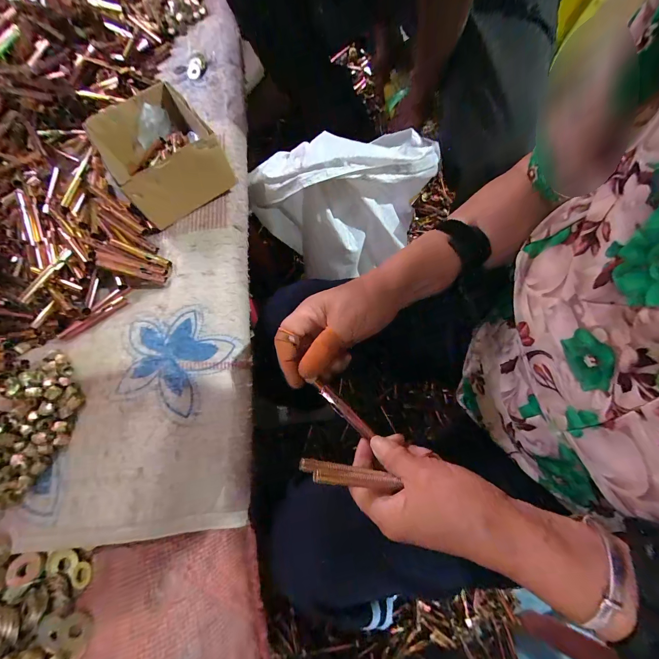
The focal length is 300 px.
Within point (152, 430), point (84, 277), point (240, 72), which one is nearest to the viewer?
point (152, 430)

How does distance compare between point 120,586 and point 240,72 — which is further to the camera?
point 240,72

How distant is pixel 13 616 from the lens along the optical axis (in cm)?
24.4

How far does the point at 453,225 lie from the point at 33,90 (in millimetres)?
678

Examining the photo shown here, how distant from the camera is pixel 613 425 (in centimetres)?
18.3

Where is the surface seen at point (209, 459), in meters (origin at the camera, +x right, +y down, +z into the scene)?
(-0.115, 0.124, 0.285)

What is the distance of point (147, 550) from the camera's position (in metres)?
0.251

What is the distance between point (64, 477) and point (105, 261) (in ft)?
0.783

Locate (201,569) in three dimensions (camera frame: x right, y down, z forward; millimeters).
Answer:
(-113, 213, 263)

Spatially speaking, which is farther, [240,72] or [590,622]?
[240,72]

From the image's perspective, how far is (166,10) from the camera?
0.613m

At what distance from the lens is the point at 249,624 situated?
0.285 m

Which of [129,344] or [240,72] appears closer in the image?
[129,344]

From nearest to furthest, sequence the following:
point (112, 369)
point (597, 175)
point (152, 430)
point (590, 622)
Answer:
point (590, 622)
point (597, 175)
point (152, 430)
point (112, 369)

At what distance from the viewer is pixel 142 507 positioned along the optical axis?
257mm

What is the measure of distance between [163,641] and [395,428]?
21.01 inches

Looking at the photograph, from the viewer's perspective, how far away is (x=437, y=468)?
0.204 meters

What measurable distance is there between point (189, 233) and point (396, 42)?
32.62 inches

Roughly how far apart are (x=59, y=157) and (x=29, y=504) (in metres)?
0.528

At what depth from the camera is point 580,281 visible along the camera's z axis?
202 mm

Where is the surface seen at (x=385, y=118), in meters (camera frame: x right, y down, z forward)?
(0.156, -0.594, 0.837)

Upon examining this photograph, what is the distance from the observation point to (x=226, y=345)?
0.339 metres

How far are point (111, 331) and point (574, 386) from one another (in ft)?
1.454
